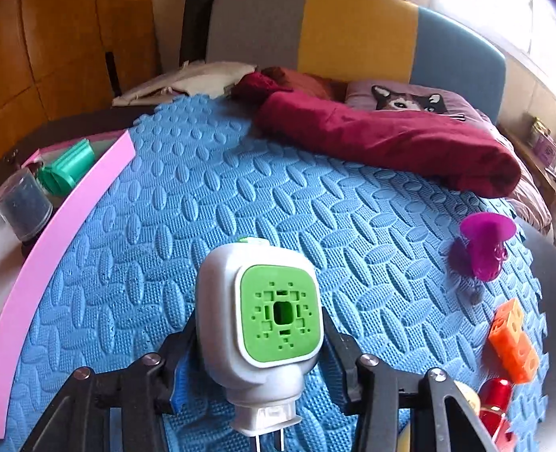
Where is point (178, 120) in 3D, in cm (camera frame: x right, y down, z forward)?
(-12.9, -14.4, 28.7)

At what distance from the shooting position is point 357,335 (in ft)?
0.39

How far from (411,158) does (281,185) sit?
13.6 centimetres

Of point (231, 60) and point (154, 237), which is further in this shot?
point (231, 60)

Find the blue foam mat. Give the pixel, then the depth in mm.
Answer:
(225, 192), 189 mm

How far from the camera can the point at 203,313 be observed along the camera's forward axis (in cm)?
7.9

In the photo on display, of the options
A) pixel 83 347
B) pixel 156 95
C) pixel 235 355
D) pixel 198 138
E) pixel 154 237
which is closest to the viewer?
pixel 235 355

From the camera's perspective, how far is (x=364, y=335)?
12.1cm

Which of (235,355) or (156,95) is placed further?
(156,95)

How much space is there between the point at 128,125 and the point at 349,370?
414 millimetres

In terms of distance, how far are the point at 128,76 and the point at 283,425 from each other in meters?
1.40

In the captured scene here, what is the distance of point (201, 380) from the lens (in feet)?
0.32

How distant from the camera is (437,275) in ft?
0.49

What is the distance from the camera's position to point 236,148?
0.24 meters

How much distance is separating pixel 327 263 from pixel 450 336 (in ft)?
0.33

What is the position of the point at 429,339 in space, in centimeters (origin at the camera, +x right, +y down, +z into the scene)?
(9.6, 6.7, 11.9)

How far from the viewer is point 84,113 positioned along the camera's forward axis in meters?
0.44

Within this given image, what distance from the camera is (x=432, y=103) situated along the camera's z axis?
1.614 ft
